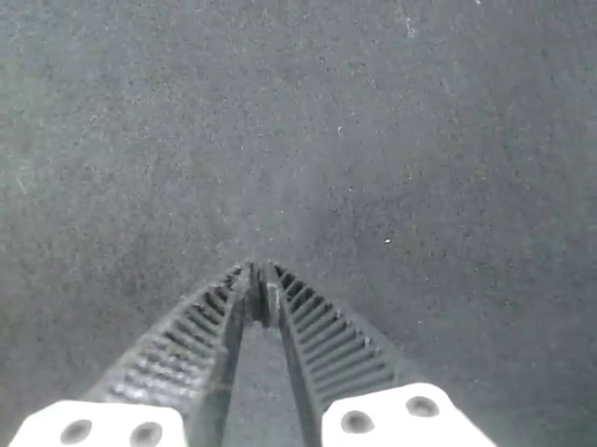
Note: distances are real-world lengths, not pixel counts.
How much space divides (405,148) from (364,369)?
10.0 centimetres

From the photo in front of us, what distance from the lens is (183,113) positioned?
17.0cm

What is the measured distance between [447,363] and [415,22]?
13.1 centimetres

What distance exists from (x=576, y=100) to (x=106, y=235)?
188mm

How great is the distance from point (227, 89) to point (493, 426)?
6.38 inches

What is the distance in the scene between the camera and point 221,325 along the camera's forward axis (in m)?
0.10

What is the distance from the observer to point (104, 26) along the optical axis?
0.18 m

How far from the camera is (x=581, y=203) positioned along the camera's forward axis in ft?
0.52

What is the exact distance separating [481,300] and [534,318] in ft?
0.06

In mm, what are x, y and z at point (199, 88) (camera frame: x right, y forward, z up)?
(-38, 171, 52)

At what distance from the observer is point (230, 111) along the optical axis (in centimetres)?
16.9

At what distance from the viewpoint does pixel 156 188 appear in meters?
0.17

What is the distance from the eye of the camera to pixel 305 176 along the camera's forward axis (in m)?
0.17

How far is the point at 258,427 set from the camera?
15.9 centimetres

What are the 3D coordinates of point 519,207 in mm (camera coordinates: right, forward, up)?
(84, 159, 4)

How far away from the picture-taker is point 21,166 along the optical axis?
0.17 m

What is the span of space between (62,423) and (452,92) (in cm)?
16.0

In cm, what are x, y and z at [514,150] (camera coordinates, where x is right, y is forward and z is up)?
(8.4, 16.1, 2.5)
